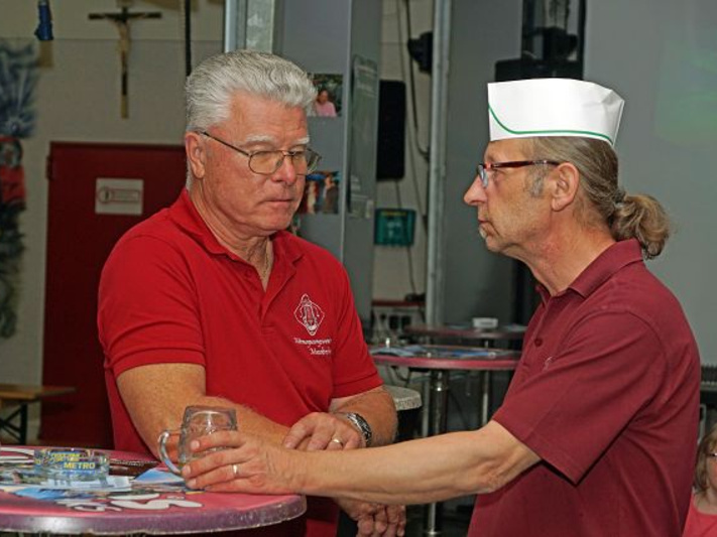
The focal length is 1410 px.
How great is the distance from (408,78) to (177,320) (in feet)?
28.0

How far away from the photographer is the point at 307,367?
2.79 m

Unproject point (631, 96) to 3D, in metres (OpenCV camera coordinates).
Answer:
(1.62, -1.02, 8.35)

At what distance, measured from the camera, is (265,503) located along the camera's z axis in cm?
210

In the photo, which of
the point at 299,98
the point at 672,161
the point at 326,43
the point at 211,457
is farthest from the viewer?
the point at 672,161

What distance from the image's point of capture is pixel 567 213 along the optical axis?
8.08ft

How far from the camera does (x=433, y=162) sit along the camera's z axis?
9669 millimetres

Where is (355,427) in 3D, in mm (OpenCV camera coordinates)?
(-6, 304, 2684)

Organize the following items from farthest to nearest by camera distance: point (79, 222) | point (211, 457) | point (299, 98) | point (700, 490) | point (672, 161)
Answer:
point (79, 222) > point (672, 161) > point (700, 490) > point (299, 98) > point (211, 457)

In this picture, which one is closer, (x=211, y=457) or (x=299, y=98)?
(x=211, y=457)

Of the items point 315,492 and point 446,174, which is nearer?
point 315,492

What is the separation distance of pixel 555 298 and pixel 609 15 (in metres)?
6.26

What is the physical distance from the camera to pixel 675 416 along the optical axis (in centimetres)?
230

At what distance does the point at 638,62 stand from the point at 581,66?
1.18 ft

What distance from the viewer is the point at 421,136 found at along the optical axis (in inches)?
428

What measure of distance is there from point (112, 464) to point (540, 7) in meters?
6.89

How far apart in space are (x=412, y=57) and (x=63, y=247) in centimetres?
306

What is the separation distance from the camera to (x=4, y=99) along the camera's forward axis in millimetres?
11071

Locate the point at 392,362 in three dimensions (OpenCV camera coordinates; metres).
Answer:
(0.15, 0.41, 6.18)

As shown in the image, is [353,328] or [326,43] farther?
[326,43]

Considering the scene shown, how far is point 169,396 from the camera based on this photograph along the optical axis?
2.46 m

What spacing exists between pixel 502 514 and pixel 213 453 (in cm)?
55

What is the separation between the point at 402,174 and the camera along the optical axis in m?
10.9
